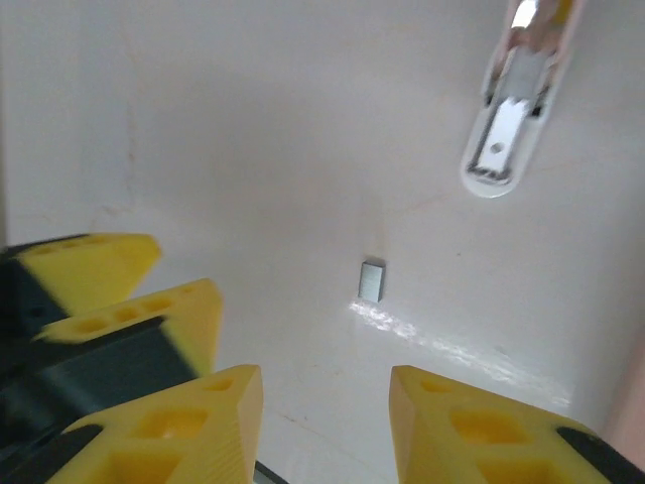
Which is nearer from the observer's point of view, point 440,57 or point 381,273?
point 440,57

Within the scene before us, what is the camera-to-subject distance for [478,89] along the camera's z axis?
0.597 ft

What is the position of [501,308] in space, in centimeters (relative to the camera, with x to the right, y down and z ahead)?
(8.9, 3.2, 19.4)

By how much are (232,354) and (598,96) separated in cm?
26.5

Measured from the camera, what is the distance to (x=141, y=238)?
22.1 cm

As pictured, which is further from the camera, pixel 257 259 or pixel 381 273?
pixel 257 259

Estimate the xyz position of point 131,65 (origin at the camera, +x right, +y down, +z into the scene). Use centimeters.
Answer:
(-14.0, -13.1, 29.1)

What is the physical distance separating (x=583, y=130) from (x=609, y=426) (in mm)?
133

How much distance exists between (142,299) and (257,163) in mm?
126

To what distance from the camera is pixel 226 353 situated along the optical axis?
0.296m

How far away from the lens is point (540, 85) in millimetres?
152

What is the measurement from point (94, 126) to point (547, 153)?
0.331m

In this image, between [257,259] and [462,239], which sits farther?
[257,259]

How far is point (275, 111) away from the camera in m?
0.237

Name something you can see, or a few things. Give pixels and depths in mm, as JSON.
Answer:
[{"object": "stapler", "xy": [504, 141], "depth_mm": 168}]

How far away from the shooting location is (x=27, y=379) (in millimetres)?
112

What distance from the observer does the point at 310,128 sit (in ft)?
0.747

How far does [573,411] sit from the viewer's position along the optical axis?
0.611 feet
